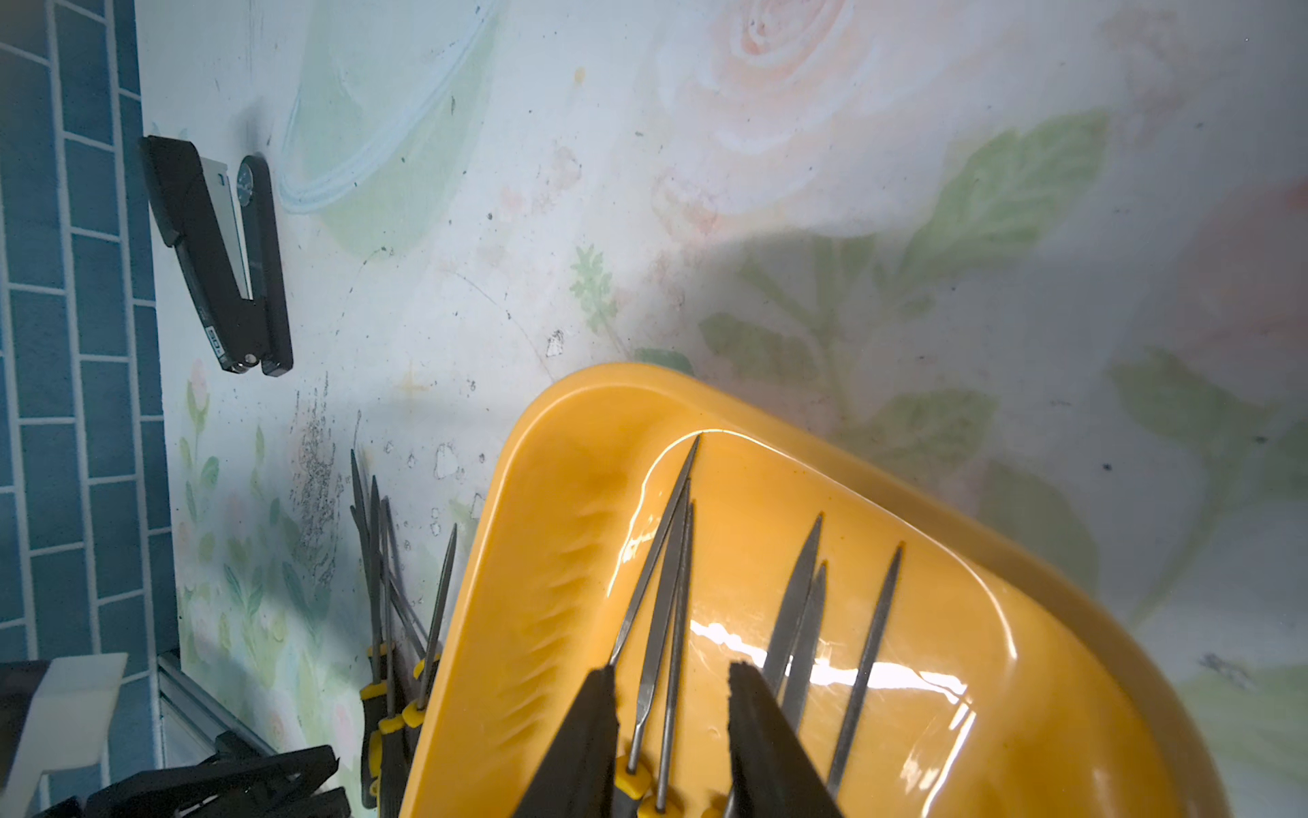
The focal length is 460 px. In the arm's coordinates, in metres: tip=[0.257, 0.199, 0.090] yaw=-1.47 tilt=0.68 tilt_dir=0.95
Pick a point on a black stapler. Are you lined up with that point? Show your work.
Black stapler: pixel (188, 183)
Spot straight below the gripper: (775, 570)
Gap right in the picture ≈ -0.385 m
Gap up in the picture ≈ 0.189 m
Picture right, in the arm's axes = (cos(yaw), sin(yaw)) = (cos(-1.47), sin(-1.47)) = (0.101, -0.995)
Picture up, in the arm's axes = (-sin(yaw), cos(yaw)) = (0.995, 0.101)
Move = gap right × picture right + gap up × picture up = -0.385 × (0.101, -0.995) + 0.189 × (0.995, 0.101) = (0.149, 0.402) m
Goal = tip + move = (0.257, 0.199) + (0.149, 0.402) = (0.406, 0.601) m
Length of the move = √(0.149² + 0.402²) = 0.429 m
Lined up (within 0.02 m)? 0.429 ≥ 0.02, so no
